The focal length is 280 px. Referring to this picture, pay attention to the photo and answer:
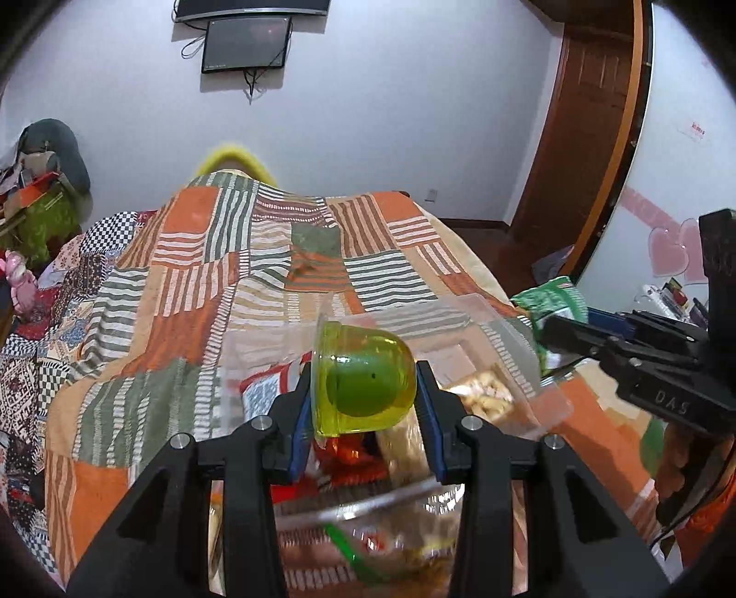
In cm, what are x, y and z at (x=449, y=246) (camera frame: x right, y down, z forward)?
(17.2, -11.0, 58.7)

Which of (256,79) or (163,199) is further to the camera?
(163,199)

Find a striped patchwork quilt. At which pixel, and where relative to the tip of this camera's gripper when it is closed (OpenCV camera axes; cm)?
(192,258), offset (-34.4, -11.1, 33.9)

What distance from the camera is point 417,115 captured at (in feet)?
4.493

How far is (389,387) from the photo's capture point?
0.100 meters

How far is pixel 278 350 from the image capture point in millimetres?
228

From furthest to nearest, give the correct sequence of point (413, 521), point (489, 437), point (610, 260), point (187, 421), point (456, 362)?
1. point (610, 260)
2. point (456, 362)
3. point (187, 421)
4. point (413, 521)
5. point (489, 437)

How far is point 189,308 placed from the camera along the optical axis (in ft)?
1.304

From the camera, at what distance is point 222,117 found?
1.018m

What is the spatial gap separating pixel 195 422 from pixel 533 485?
26.9cm

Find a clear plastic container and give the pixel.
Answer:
[486, 322]

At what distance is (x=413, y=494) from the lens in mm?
130

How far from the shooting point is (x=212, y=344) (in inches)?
11.50

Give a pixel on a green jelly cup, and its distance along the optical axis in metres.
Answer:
(363, 378), 0.099 metres

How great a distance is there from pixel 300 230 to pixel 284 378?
1.338 ft

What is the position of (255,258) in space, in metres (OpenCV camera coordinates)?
(-0.197, -0.068, 0.460)

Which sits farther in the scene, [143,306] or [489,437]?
[143,306]

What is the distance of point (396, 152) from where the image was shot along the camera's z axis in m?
1.497

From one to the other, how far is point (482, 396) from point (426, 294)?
0.278 metres

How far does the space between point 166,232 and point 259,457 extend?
0.600 m
